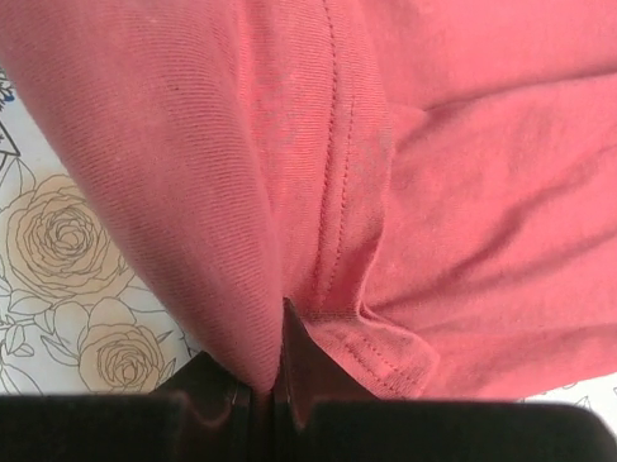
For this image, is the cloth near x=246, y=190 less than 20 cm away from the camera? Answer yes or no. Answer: yes
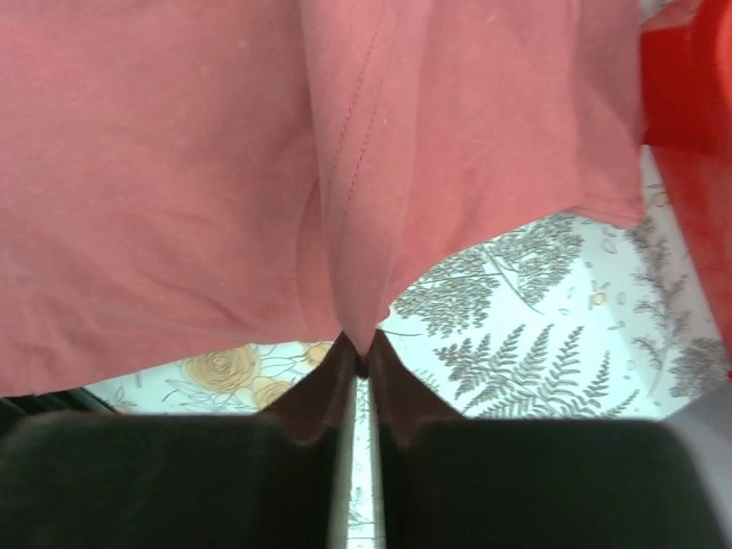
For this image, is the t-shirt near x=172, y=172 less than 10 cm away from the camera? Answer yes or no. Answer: no
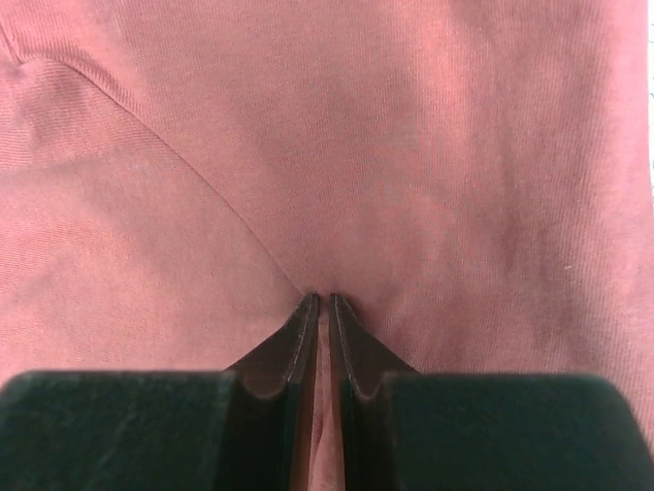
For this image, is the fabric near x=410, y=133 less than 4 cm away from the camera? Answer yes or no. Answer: no
